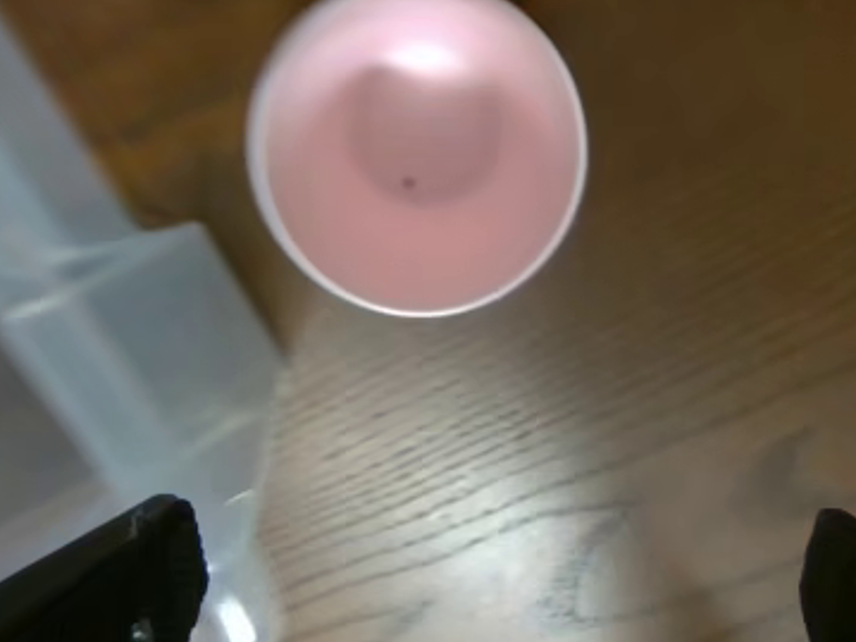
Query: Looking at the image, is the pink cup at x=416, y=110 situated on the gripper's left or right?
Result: left
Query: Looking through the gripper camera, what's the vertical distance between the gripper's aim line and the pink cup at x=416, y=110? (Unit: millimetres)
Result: up: 18 mm
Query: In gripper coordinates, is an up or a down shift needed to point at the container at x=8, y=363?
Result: down
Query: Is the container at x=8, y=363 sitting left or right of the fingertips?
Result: left
